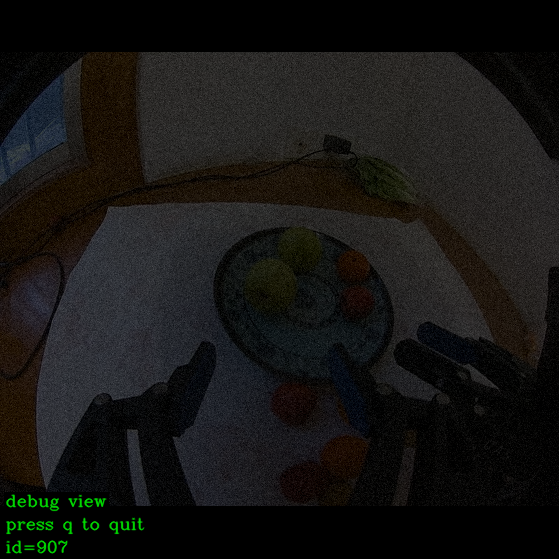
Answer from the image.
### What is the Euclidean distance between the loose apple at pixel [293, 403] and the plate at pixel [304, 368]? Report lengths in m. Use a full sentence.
The loose apple at pixel [293, 403] and the plate at pixel [304, 368] are 0.036 m apart.

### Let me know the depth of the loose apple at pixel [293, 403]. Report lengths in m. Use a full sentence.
The estimated depth of the loose apple at pixel [293, 403] from the camera is 0.122 m.

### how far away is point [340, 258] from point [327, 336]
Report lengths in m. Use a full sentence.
As the crow flies, point [327, 336] to point [340, 258] is 0.084 m.

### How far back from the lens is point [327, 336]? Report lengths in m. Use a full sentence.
Point [327, 336] appears at a camera distance of 0.181 m.

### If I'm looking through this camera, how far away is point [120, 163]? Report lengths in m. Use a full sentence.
Point [120, 163] has a depth from the camera of 0.258 m.

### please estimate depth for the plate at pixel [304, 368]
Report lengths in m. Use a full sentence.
The distance between the camera and the plate at pixel [304, 368] comes out to 0.154 m.

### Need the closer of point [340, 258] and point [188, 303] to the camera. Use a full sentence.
Of point [340, 258] and point [188, 303], the camera is closer to point [188, 303].

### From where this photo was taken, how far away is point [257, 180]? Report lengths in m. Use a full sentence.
The distance between the lens and point [257, 180] is 0.375 m.

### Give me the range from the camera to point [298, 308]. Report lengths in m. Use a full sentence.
Point [298, 308] lies at roughly 0.195 m from the camera.

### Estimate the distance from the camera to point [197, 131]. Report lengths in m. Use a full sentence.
The z-distance from the camera to point [197, 131] is 0.311 m.

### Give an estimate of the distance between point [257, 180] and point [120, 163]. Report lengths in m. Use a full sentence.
The distance separating point [257, 180] and point [120, 163] is roughly 0.267 m.

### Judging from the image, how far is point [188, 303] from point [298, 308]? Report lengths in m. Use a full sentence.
The vector from point [188, 303] to point [298, 308] has a length of 0.101 m.

